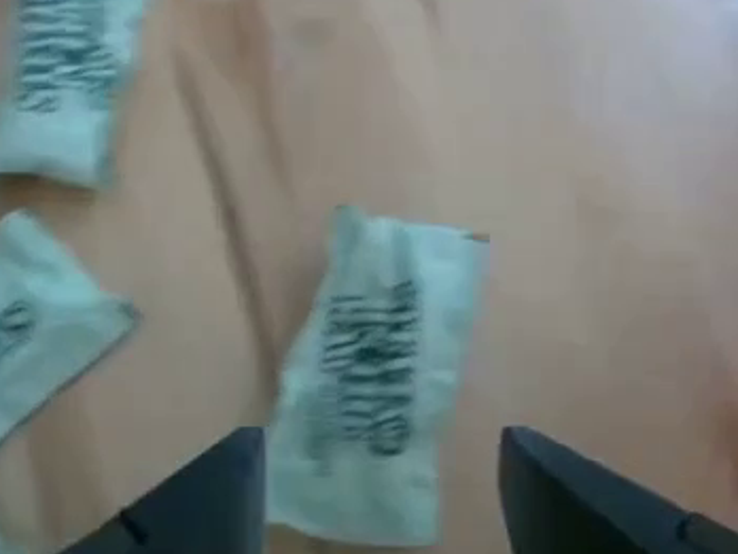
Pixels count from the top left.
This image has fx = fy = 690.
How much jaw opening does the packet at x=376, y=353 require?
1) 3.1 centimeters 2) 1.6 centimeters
1
